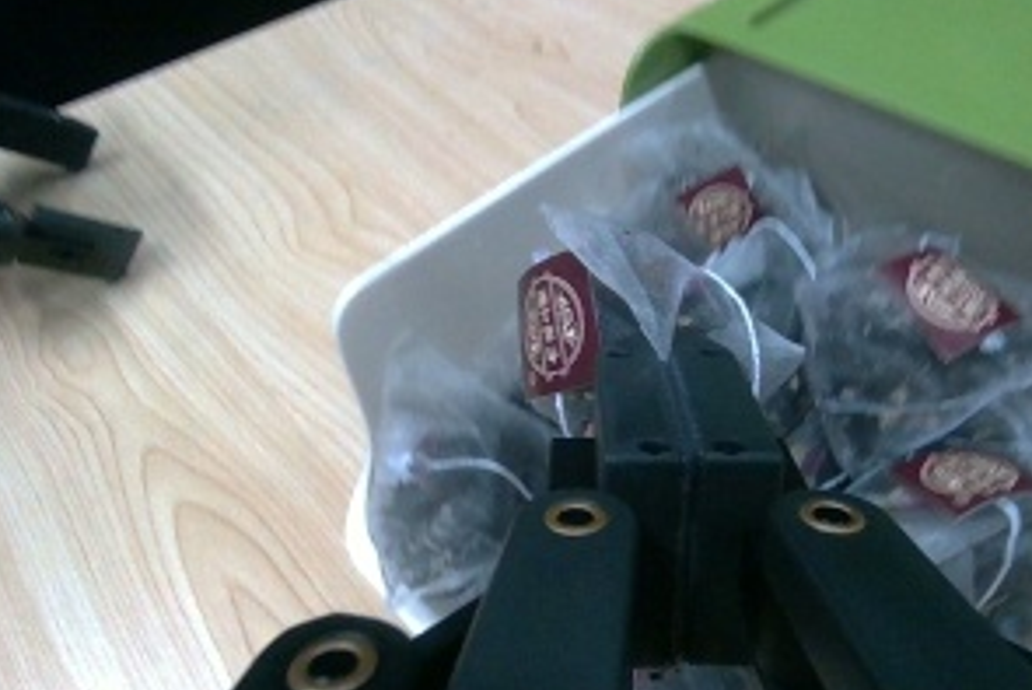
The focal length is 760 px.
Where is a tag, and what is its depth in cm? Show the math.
Position in the image: (963, 309)
Edges: (922, 253), (980, 340)
Size in pixels = sqrt((980 - 922)**2 + (340 - 253)**2) = 105 px
Actual size ~ 1.8 cm
Depth = focal length * actual size / size in pixels = 760 * 1.8 / 105 = 13.0 cm
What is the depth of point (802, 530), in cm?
7.0
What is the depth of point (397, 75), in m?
0.417
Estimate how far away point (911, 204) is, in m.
0.183
